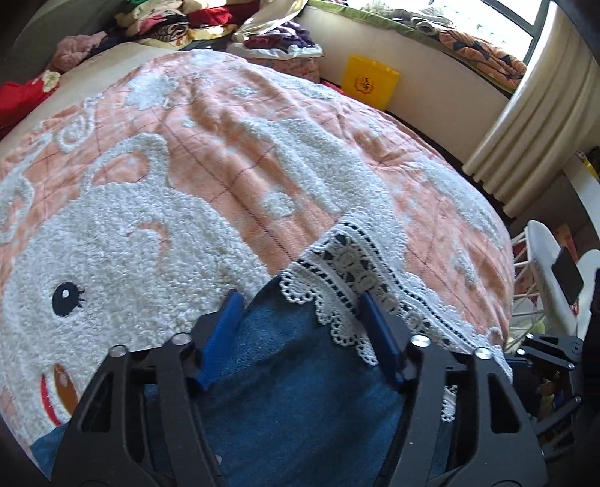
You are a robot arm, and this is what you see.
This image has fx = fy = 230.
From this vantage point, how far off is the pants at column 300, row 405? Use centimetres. 8.5 centimetres
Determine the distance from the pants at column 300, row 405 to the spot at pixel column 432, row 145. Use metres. 1.487 metres
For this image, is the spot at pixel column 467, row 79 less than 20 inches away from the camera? No
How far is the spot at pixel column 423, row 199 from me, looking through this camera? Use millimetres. 198 millimetres
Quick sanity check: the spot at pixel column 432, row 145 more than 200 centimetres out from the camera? No
